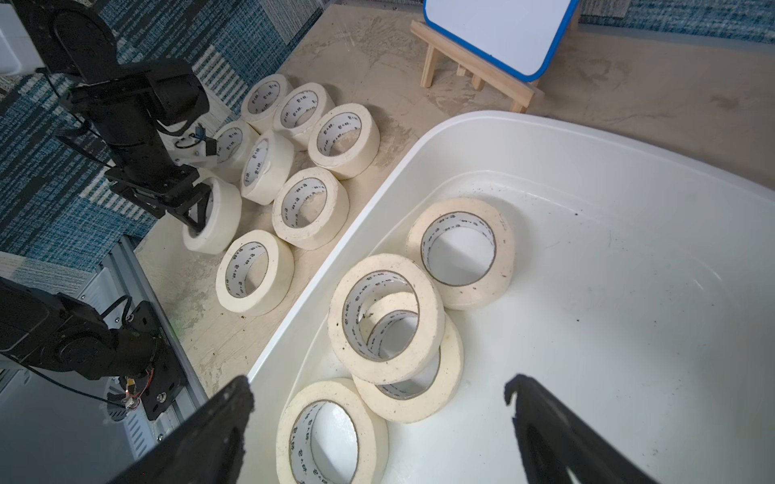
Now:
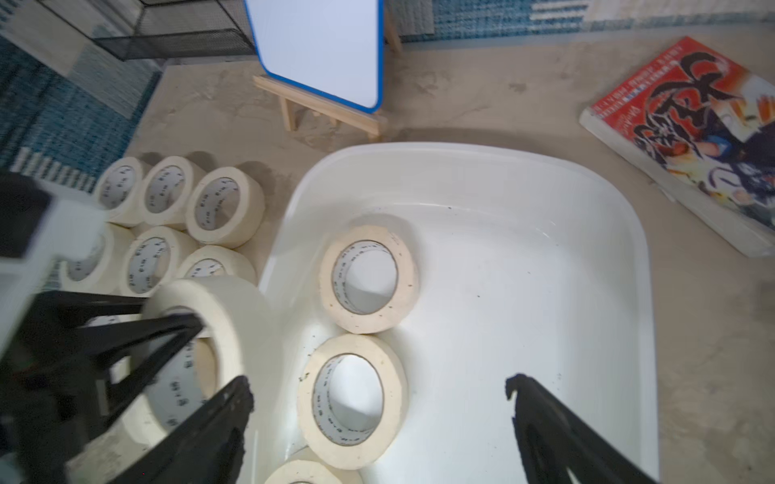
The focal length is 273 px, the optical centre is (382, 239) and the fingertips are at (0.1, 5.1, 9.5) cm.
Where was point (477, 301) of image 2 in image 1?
[574, 323]
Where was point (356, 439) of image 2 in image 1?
[396, 395]
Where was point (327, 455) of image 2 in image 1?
[366, 394]
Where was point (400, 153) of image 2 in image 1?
[546, 130]
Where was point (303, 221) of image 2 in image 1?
[412, 174]
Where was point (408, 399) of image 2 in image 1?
[459, 386]
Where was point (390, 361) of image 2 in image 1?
[456, 339]
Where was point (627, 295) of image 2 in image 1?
out of view
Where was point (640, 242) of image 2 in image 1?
out of view
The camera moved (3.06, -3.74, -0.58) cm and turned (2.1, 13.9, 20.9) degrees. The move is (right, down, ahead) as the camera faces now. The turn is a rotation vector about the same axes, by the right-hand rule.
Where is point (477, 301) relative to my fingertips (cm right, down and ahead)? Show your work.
In image 1: (574, 323)
Lens distortion: small
With the camera's turn undone = (574, 323) rotated by (-2.1, -13.9, -20.9) degrees = (506, 268)
Disparity in y = 268 - 301 = -33 px
Pixels from centre = 268 - 239 = 29 px
Depth = (focal length · move down - pixels from centre · move ahead) / disparity = (273 · (-3.74) - 29 · (-0.58)) / (-33) = (-1021.02 - (-16.82)) / (-33) = -1004.2 / (-33) = 30.4 cm
Right of the camera ≈ 10.5 cm
Down from the camera ≈ 6.4 cm
Offset = (right, down, depth) - fingertips = (10.5, 6.4, 30.4) - (0.1, 5.1, 9.5) = (10.4, 1.3, 20.9) cm
Between the fingers? no
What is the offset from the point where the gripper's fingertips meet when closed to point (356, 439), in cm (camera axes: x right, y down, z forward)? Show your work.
In image 1: (396, 395)
Lens distortion: small, but non-square pixels can throw off triangulation
Estimated depth ≈ 28.3 cm
Right of the camera ≈ -2.7 cm
Down from the camera ≈ 19.4 cm
Offset = (right, down, depth) - fingertips = (-2.7, 19.4, 28.3) - (0.1, 5.1, 9.5) = (-2.8, 14.3, 18.8) cm
Between the fingers? no
